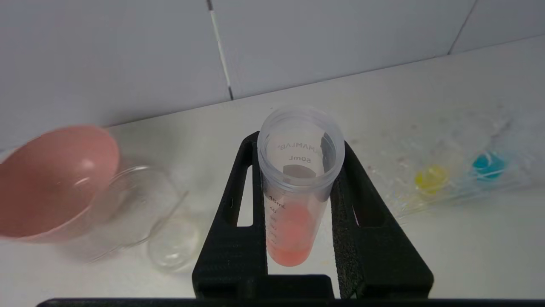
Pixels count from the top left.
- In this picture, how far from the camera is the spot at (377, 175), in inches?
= 14.3
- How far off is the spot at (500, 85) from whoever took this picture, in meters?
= 0.446
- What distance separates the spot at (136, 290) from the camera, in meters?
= 0.306
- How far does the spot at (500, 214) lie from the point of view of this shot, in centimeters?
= 32.6
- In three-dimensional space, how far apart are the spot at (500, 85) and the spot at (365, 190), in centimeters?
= 51.0
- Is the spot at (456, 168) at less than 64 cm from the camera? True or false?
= true
